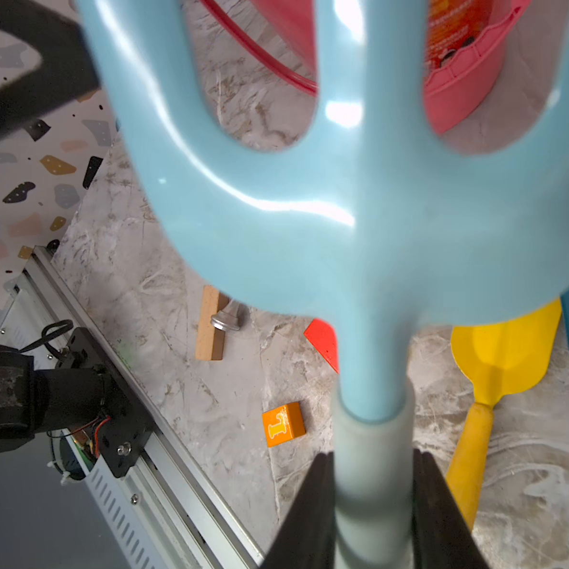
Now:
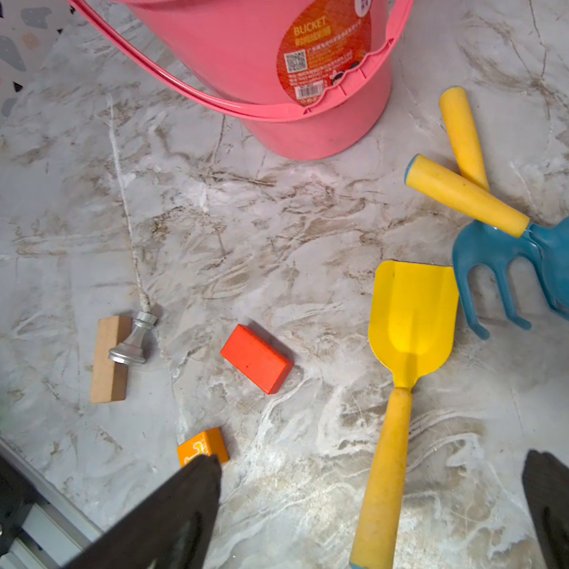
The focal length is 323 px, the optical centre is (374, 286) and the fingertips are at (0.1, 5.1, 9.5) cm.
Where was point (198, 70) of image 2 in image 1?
[296, 46]
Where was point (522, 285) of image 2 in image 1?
out of view
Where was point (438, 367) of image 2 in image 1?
[527, 388]
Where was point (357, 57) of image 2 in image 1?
[473, 31]
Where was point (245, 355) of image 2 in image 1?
[325, 339]
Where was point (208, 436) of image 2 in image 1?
[289, 410]
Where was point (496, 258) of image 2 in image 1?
out of view
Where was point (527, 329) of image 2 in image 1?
out of view
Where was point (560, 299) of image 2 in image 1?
out of view
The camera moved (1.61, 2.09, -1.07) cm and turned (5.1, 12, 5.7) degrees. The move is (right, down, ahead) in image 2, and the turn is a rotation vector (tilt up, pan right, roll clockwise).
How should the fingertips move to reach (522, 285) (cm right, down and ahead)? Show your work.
Match in image 1: out of view, so can't triangulate
Depth: about 26.1 cm
Right of the camera = (x - centre x) * depth / focal length = (522 - 374) * 26.1 / 323 = 12.0 cm
Down from the camera = (y - centre y) * depth / focal length = (285 - 286) * 26.1 / 323 = -0.1 cm
From the fingertips = (right, down, depth) - fingertips = (12.0, -0.1, 26.1) - (0.1, 5.1, 9.5) = (11.9, -5.2, 16.6) cm
Between the fingers? no
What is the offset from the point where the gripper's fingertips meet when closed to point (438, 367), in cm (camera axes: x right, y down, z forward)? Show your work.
Match in image 1: (527, 388)
Lens distortion: small
With the camera's turn undone = (527, 388) rotated by (-5.1, -12, -5.7) degrees = (464, 400)
Disparity in y = 400 - 367 = 33 px
Pixels from centre = 400 - 286 = 114 px
Depth = (focal length * move down - pixels from centre * move ahead) / disparity = (323 * 2.09 - 114 * (-1.07)) / 33 = (675.07 - (-121.98)) / 33 = 797.05 / 33 = 24.2 cm
Right of the camera: about 4.8 cm
Down from the camera: about 5.7 cm
From the fingertips = (right, down, depth) - fingertips = (4.8, 5.7, 24.2) - (0.1, 5.1, 9.5) = (4.7, 0.6, 14.7) cm
Between the fingers? no
